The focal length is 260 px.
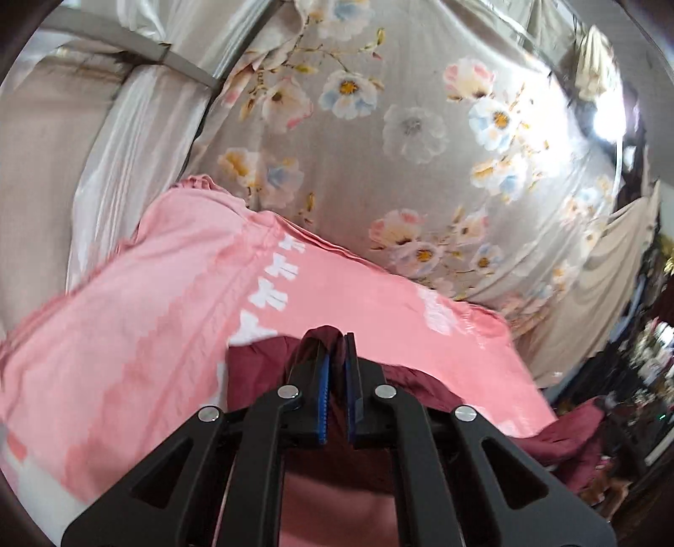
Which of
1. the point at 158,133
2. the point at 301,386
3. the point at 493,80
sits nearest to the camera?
the point at 301,386

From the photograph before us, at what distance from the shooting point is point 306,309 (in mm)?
637

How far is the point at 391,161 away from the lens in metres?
0.73

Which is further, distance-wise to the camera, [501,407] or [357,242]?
[357,242]

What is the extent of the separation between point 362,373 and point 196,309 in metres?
0.47

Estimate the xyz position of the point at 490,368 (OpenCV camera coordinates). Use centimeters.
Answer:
(56.2, 35.0, 77.9)

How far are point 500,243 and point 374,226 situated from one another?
0.58 meters

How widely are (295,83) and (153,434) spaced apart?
0.87m

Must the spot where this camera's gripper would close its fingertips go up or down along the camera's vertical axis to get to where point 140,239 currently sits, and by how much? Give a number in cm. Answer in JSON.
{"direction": "up", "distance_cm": 11.9}

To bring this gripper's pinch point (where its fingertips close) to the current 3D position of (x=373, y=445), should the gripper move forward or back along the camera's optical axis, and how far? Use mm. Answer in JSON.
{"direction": "back", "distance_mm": 67}

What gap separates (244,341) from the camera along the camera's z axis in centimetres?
45.5

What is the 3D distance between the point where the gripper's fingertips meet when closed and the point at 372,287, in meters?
0.76

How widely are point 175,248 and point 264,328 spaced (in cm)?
30.9

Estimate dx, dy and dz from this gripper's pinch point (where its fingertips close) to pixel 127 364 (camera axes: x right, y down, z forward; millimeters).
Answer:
(-321, 105, 153)

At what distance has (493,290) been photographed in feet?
3.47

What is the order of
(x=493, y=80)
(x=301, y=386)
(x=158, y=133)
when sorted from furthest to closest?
(x=493, y=80), (x=158, y=133), (x=301, y=386)

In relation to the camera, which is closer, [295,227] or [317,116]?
[317,116]

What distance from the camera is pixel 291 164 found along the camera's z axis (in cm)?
76.2

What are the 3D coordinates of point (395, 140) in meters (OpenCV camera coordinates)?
(0.177, -0.402, 0.696)

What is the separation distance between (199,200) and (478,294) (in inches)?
46.52

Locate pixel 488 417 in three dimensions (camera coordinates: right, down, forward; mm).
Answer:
(417, 398, 543)

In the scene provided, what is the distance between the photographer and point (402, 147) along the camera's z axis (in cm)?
70.6

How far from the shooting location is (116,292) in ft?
1.21

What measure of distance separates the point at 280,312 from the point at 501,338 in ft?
3.44

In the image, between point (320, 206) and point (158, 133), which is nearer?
point (158, 133)

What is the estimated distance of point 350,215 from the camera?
33.69 inches

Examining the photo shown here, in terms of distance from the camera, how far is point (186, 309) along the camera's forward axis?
1.455 feet
